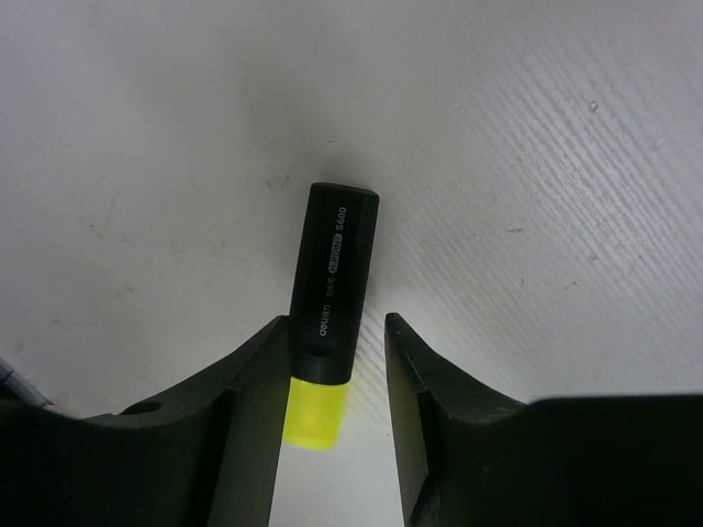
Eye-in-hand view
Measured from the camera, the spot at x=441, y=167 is 145 mm away.
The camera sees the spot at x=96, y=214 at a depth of 166 mm.
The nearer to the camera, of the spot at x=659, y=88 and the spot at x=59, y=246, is the spot at x=659, y=88.
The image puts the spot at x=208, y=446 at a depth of 64 mm.
